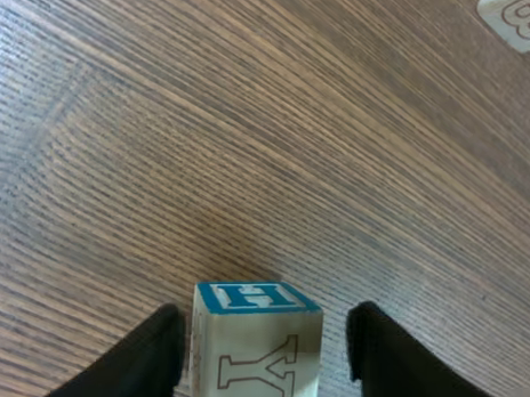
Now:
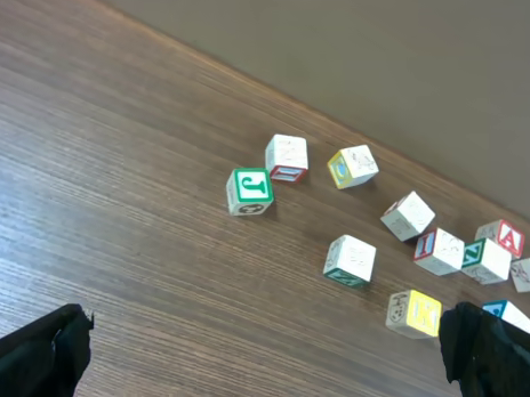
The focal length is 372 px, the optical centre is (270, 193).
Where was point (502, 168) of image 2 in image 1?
out of view
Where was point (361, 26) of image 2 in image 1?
out of view
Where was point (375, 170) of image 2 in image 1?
out of view
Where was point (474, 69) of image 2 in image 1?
out of view
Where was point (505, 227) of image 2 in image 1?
out of view
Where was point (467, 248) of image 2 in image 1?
out of view
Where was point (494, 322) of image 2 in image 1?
on the gripper
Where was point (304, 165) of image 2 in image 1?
out of view
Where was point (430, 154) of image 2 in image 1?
out of view
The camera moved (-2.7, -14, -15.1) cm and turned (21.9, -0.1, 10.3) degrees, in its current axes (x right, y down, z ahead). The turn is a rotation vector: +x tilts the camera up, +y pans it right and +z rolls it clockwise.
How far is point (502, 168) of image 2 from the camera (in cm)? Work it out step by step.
In image 1: out of view, so can't triangulate
Depth by eye ≈ 38.2 cm
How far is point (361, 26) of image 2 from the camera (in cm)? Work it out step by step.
In image 1: out of view, so can't triangulate
Depth by eye ≈ 30.5 cm
